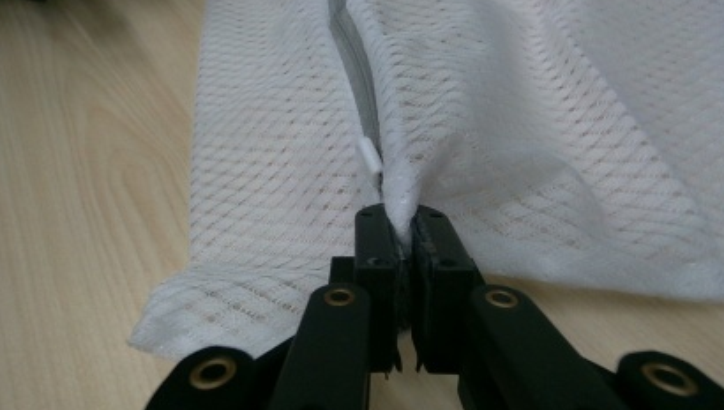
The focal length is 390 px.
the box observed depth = box not found
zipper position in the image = (350, 55)
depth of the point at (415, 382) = 0.106 m
